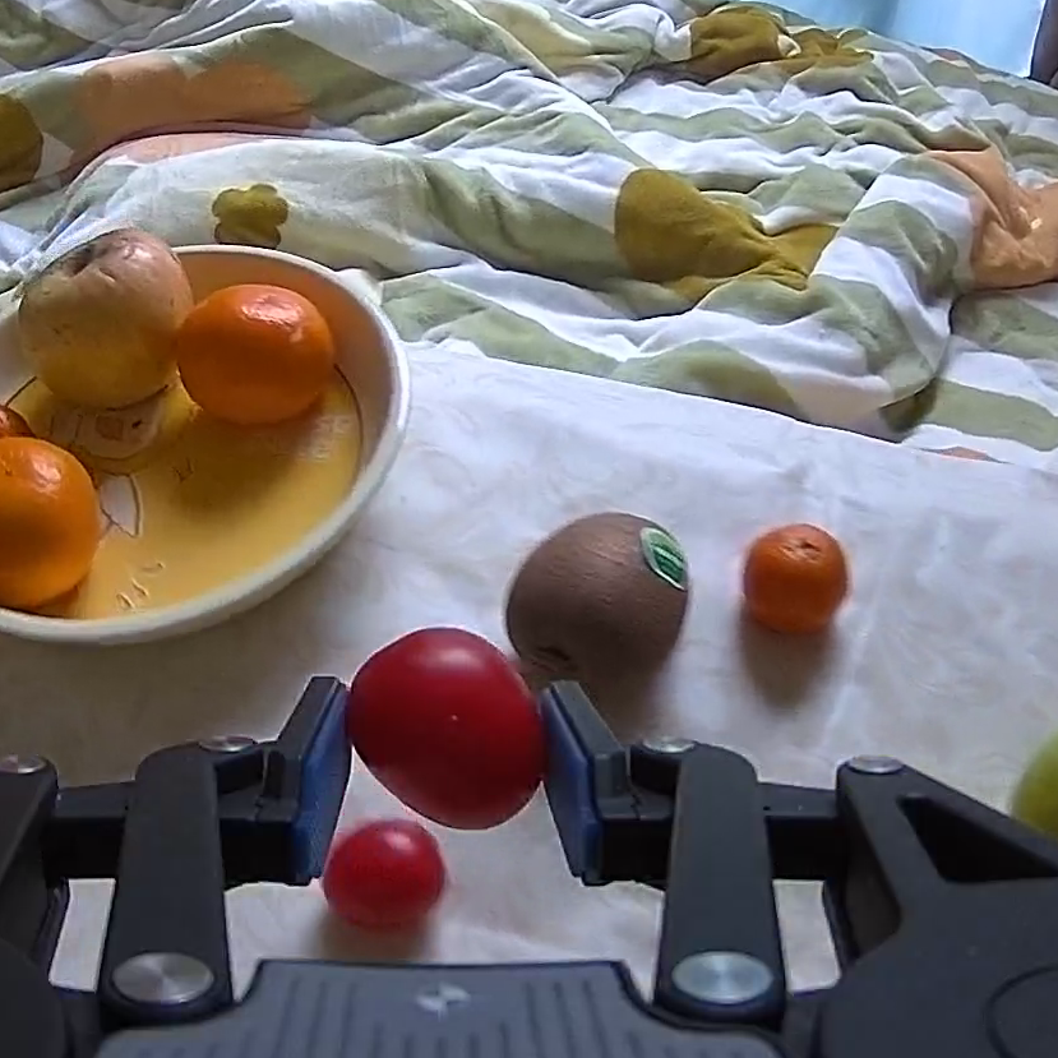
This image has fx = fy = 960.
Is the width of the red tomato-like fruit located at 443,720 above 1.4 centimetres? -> Yep.
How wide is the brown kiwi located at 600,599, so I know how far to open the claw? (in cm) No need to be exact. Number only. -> 5
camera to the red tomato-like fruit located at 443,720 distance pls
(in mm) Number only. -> 128
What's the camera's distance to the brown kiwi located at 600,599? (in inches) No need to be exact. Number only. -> 10
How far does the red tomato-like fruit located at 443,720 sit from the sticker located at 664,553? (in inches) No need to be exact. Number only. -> 6
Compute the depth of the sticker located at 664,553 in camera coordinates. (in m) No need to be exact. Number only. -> 0.27
